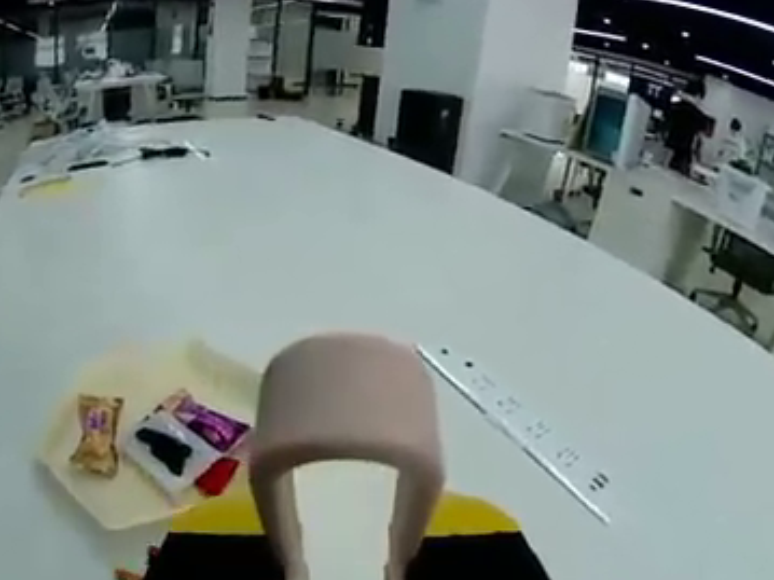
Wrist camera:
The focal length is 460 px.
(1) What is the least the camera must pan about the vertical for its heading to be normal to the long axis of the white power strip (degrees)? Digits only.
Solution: 54
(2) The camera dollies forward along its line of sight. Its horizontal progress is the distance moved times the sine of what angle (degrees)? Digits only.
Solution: 61
